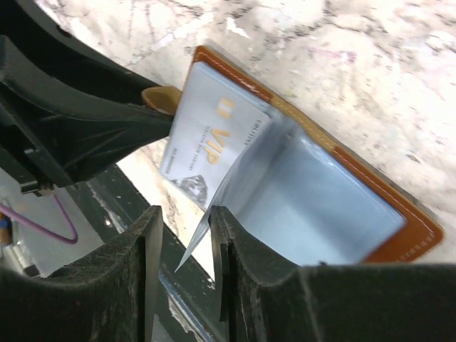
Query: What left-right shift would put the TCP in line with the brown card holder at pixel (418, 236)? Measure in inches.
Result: Right by 4.0 inches
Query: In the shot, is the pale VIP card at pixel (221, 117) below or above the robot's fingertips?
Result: Above
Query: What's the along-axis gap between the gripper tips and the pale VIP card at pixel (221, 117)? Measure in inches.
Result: 2.4 inches
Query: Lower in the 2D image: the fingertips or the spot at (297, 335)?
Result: The spot at (297, 335)
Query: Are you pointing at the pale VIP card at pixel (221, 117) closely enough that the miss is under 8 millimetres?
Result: No
